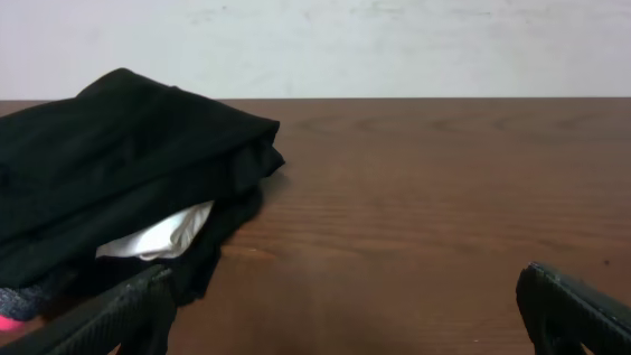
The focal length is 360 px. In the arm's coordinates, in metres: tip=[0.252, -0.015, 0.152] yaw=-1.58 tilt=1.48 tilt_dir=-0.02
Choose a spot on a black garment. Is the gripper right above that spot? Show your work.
Black garment: at (112, 194)
Where the gripper would land: below the picture
Gap right in the picture ≈ -0.151 m
Gap up in the picture ≈ 0.124 m
Picture right, in the arm's axes = (cos(yaw), sin(yaw)) = (cos(-1.58), sin(-1.58)) = (-0.009, -1.000)
Picture up, in the arm's axes = (-sin(yaw), cos(yaw)) = (1.000, -0.009)
Move = gap right · picture right + gap up · picture up = -0.151 · (-0.009, -1.000) + 0.124 · (1.000, -0.009) = (0.125, 0.150) m
Goal = tip + move = (0.252, -0.015) + (0.125, 0.150) = (0.377, 0.135) m
Length of the move = √(0.125² + 0.150²) = 0.195 m
Lined up (within 0.02 m)? 0.195 ≥ 0.02, so no
